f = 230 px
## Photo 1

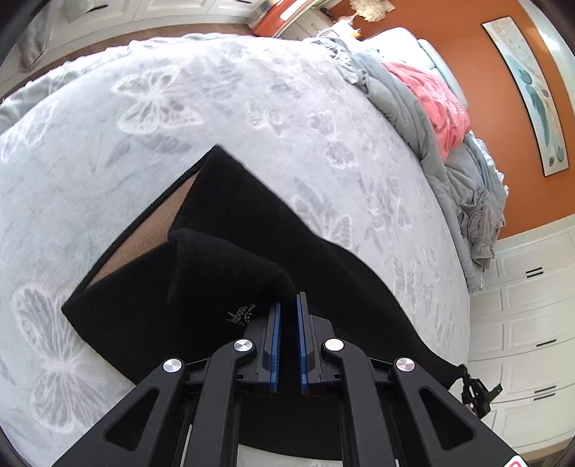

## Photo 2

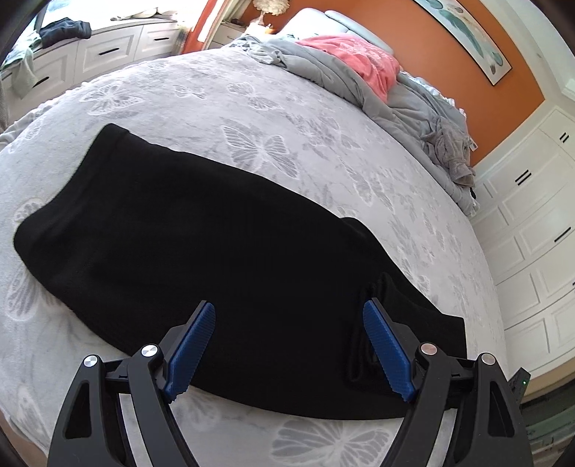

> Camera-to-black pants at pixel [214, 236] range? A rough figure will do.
179 millimeters.
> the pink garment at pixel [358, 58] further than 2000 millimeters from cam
Nope.
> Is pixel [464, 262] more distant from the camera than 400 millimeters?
Yep.
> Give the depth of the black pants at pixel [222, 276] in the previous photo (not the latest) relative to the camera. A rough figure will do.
108 millimeters.
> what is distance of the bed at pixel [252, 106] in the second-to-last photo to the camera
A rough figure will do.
259 millimeters.
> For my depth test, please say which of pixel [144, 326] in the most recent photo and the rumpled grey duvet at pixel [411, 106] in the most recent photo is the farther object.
The rumpled grey duvet at pixel [411, 106] in the most recent photo.
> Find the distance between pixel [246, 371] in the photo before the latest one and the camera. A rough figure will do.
64 millimeters.
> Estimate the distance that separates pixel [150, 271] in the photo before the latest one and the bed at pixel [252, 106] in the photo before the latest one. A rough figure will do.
230 millimeters.
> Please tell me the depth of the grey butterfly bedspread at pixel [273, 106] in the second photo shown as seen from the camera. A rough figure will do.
433 millimeters.
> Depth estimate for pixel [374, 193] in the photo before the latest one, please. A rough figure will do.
413 millimeters.
